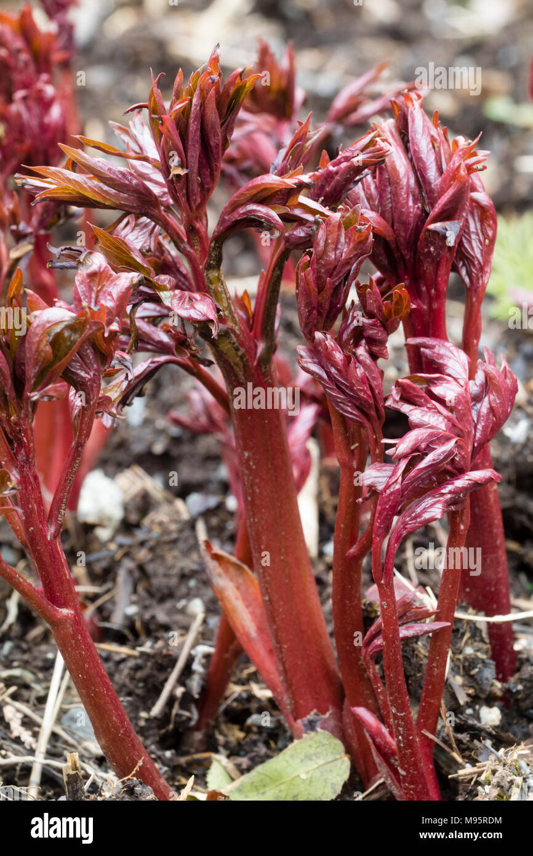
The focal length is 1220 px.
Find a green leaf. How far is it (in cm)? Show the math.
Position in the image: (297, 773)
Edge pixels: (228, 794), (348, 757)
Size in the image = sqrt((348 - 228)^2 + (794 - 757)^2) = 126 px
Real size: about 2.7 cm
Distance from the camera = focal length * real size / size in the image = 1220 * 2.7 / 126 = 26.1 cm
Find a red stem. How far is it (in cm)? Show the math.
Position in the image: (352, 594)
Edge pixels: (328, 401), (367, 784)
Size in the image = sqrt((367 - 328)^2 + (784 - 401)^2) = 385 px
Real size: about 8.0 cm
Distance from the camera = focal length * real size / size in the image = 1220 * 8.0 / 385 = 25.4 cm
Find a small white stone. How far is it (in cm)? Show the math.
Position in the image: (101, 504)
Edge pixels: (95, 470), (107, 540)
Size in the image = sqrt((107 - 95)^2 + (540 - 470)^2) = 71 px
Real size: about 2.1 cm
Distance from the camera = focal length * real size / size in the image = 1220 * 2.1 / 71 = 36.1 cm
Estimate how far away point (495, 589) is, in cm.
27.4
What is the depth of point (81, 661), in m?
0.24
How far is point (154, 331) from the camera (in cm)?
25.9
